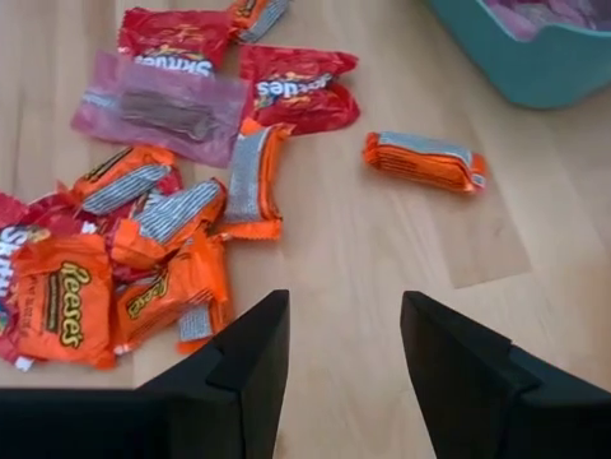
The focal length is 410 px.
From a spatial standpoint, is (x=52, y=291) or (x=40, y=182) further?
(x=40, y=182)

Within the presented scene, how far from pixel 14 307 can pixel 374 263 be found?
0.668 feet

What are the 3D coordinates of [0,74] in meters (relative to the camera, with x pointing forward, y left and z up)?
(0.306, 0.228, 0.116)

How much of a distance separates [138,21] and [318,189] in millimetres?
188

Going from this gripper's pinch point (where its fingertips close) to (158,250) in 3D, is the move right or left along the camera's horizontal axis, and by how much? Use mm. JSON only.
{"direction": "left", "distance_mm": 91}

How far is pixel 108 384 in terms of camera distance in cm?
22.4

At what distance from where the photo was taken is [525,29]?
0.274 meters

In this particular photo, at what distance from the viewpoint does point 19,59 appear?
1.018 feet

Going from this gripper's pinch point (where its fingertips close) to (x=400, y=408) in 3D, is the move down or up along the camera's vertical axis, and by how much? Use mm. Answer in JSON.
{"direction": "down", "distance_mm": 75}

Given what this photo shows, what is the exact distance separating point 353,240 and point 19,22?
1.036ft

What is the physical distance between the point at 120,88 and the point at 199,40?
2.54 inches

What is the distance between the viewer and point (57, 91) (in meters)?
0.298

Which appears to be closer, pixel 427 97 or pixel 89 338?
pixel 89 338

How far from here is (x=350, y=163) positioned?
10.48 inches

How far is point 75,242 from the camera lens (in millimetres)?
218

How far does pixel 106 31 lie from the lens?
317mm

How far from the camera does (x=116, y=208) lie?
0.245 m

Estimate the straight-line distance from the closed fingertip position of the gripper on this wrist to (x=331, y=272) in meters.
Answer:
0.132

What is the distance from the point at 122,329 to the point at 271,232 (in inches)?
3.79

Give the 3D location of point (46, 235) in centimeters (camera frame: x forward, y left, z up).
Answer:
(23.6, 14.9, -0.3)

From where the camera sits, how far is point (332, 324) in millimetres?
230

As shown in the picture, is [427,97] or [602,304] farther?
[427,97]

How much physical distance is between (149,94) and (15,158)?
10.1 centimetres

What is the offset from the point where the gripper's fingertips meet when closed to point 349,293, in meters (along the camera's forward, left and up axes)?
(0.127, -0.014, -0.018)

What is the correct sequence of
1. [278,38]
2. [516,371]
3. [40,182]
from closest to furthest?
[516,371]
[40,182]
[278,38]

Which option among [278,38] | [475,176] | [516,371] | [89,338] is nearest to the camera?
[516,371]

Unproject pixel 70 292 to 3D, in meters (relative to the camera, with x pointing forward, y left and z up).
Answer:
(0.222, 0.128, -0.034)
